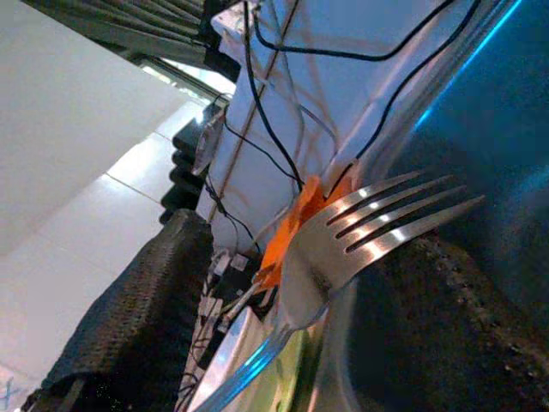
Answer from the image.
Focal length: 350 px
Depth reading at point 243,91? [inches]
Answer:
21.2
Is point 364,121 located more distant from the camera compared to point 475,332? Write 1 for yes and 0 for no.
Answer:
1
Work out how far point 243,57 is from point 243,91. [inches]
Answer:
2.2
